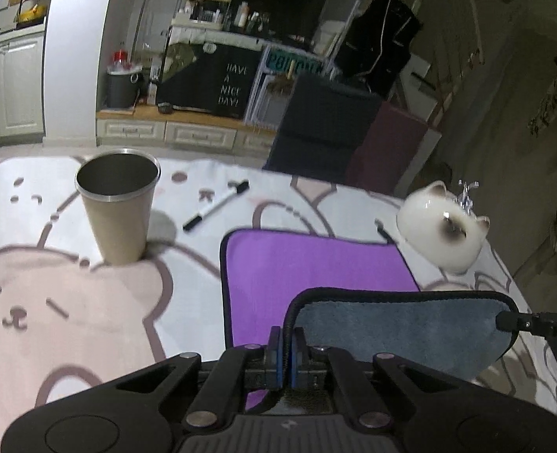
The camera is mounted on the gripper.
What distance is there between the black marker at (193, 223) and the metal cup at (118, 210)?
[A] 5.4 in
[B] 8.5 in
[A] 5.4 in

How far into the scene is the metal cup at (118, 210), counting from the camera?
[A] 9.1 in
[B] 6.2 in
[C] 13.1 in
[A] 9.1 in

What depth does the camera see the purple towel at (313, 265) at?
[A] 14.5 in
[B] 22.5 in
[A] 14.5 in

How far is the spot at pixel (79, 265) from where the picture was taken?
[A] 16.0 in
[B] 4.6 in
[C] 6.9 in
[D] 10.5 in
[D] 10.5 in

